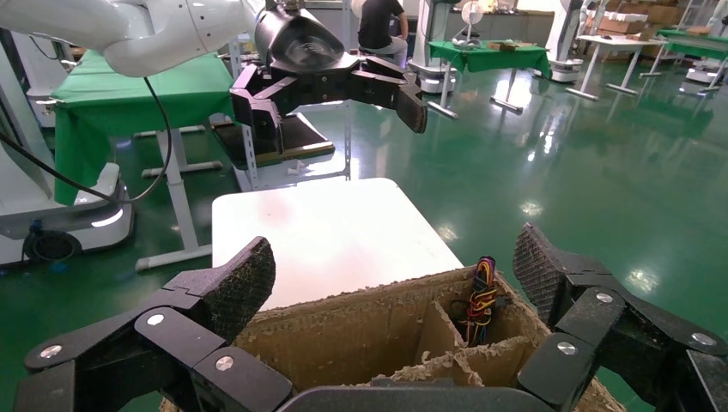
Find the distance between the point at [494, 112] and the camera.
about 4.21 meters
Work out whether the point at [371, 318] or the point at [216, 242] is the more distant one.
the point at [216, 242]
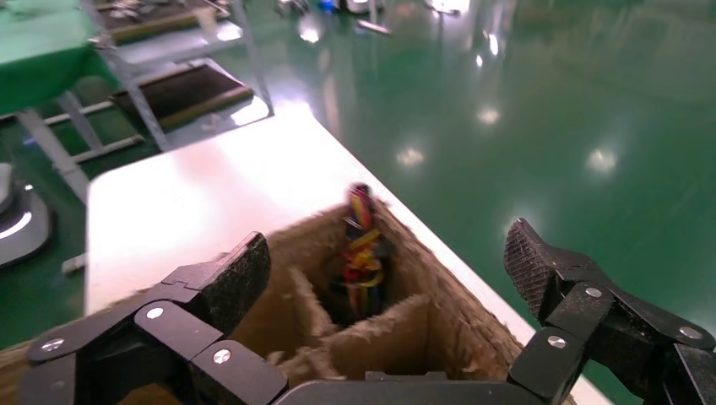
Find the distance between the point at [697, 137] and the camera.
about 2.04 meters
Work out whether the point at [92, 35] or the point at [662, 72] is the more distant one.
the point at [662, 72]
